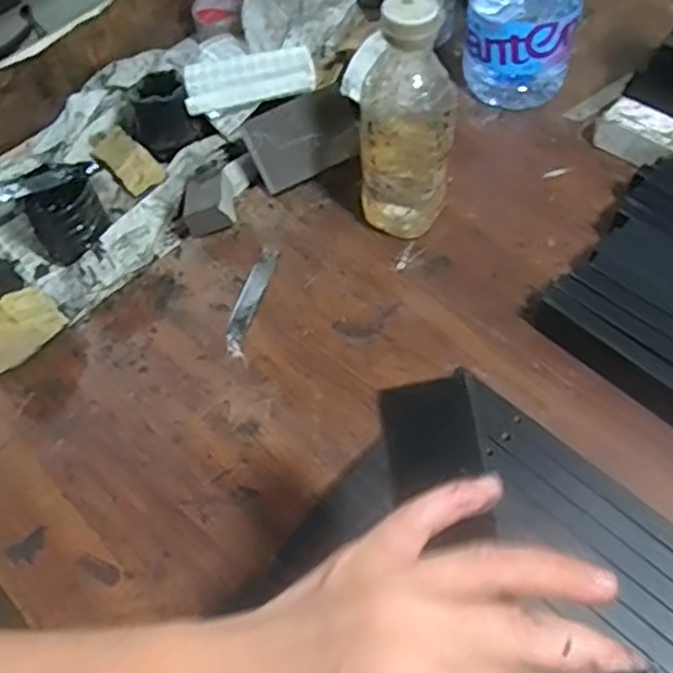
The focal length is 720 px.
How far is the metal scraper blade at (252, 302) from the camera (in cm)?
61.3
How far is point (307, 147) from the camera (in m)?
0.657
